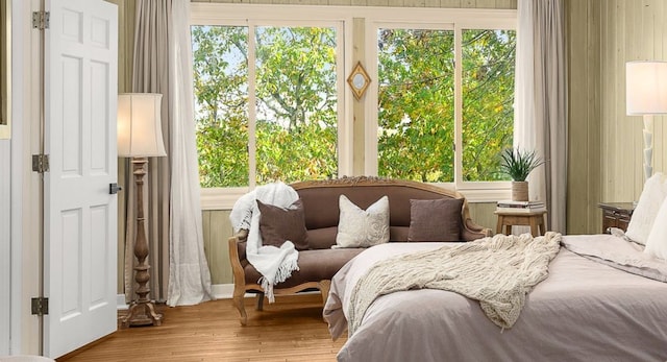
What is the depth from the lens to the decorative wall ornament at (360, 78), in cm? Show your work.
Edge pixels: (358, 61), (358, 100)
Physical size across the line of sight ≈ 33.3 cm
Size in pixels = 100 - 61 = 39 px
Focal length ≈ 730 px
Depth = focal length × physical size / size in pixels = 730 × 33.3 / 39 = 623.3 cm
